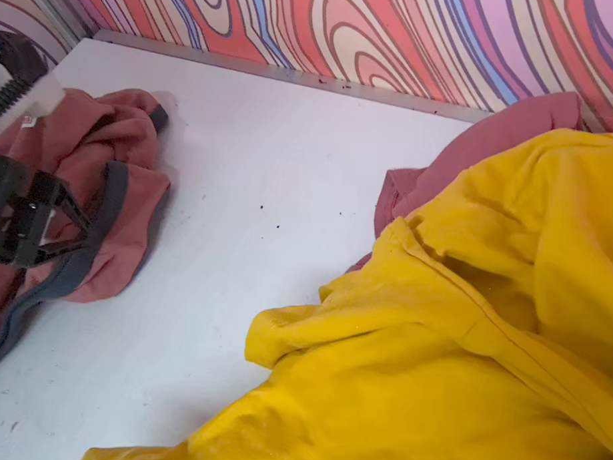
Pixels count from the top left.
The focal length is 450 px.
Is the point at (235, 262) more remote from the camera than the point at (503, 244)?
yep
ok so the point at (524, 405) and the point at (157, 261), which one is further away from the camera in this shot
Reply in plain English.
The point at (157, 261).
Judge whether the point at (211, 339) lies more than 0.9 m away from the camera.
nope
Need the closer of the point at (493, 15) and the point at (321, 341) to the camera. Reply in plain English.
The point at (321, 341) is in front.
Distance from the point at (157, 261) to the point at (524, 405) (meters)? Reply in plain English.
About 0.373 m, straight-line.
